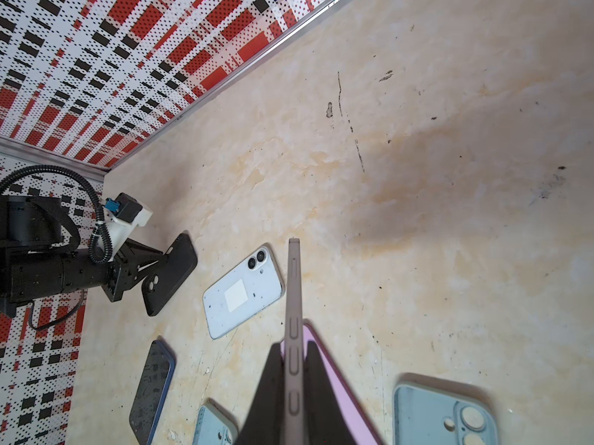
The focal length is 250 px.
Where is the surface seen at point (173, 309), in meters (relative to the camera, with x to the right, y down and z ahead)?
(-0.219, 0.143, 0.438)

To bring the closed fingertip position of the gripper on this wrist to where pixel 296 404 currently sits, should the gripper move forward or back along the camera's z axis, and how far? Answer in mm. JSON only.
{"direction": "back", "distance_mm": 29}

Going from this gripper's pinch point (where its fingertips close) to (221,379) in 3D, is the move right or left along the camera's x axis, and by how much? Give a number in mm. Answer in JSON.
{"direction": "left", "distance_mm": 102}

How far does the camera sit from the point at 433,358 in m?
0.226

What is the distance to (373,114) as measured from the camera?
29.8 centimetres

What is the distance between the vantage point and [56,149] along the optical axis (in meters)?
0.666

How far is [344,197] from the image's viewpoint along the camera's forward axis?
30.0 cm

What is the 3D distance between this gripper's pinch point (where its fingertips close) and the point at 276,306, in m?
0.236

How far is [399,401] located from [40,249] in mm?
449

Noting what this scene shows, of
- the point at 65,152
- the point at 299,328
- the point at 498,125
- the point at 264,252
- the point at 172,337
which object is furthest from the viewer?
the point at 65,152

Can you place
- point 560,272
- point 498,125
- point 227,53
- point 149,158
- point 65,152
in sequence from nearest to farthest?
point 560,272 → point 498,125 → point 227,53 → point 149,158 → point 65,152

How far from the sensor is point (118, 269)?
1.203ft

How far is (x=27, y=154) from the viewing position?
63.1cm

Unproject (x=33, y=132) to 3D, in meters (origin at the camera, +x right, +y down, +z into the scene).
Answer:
(-0.655, -0.211, 0.595)

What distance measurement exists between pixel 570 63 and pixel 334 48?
245 millimetres

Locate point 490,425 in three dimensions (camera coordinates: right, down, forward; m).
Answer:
(0.145, 0.143, 0.195)

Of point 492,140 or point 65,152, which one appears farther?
point 65,152

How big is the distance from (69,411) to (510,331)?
933mm

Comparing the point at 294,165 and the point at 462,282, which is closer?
the point at 462,282

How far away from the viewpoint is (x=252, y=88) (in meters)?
0.429

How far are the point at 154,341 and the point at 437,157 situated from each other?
0.500 m

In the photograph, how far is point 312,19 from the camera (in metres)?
0.393

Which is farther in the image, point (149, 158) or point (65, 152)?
point (65, 152)

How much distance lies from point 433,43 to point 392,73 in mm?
47

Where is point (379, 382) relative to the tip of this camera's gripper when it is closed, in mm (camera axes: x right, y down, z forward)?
(83, 95, 150)

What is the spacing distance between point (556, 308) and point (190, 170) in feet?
1.719

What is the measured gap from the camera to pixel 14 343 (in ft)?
1.859
